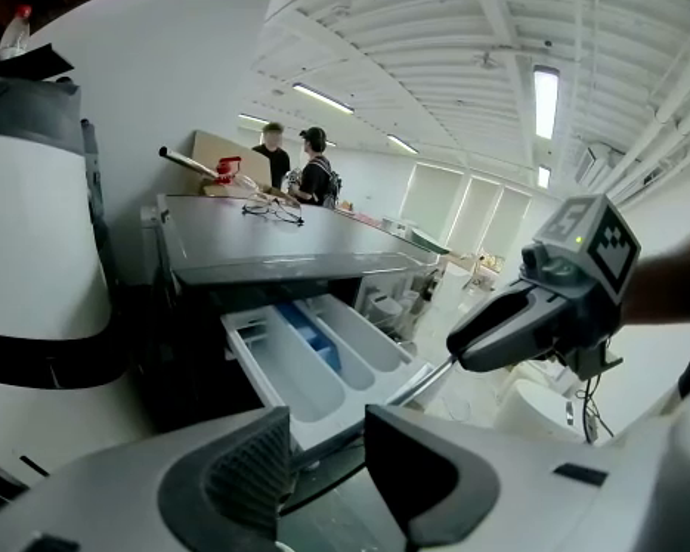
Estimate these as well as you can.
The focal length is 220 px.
Say whether the surface at [384, 303] sits closer to the lens than the surface at [186, 285] does.
(a) Yes (b) No
Answer: b
Determine whether the surface at [470, 168] is positioned farther from the camera than the surface at [138, 211].
(a) No (b) Yes
Answer: b
Distance of the surface at [511, 275] from the lens?
(a) 4.96 metres (b) 1.49 metres (c) 2.72 metres
Answer: a
How far away from the viewer does the surface at [483, 236] sit?
(a) 1.92 metres (b) 5.61 metres (c) 3.29 metres (d) 1.13 metres
Answer: b
What's the distance from my viewpoint to the surface at [507, 149]?
(a) 1.63 metres (b) 3.42 metres (c) 7.19 metres
Answer: b
